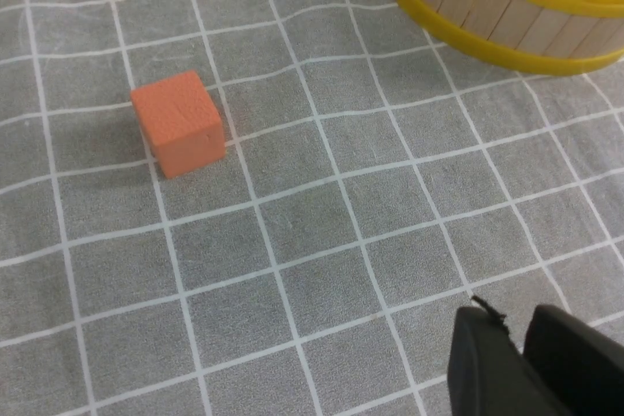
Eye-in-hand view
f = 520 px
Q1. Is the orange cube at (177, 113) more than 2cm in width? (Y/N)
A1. Y

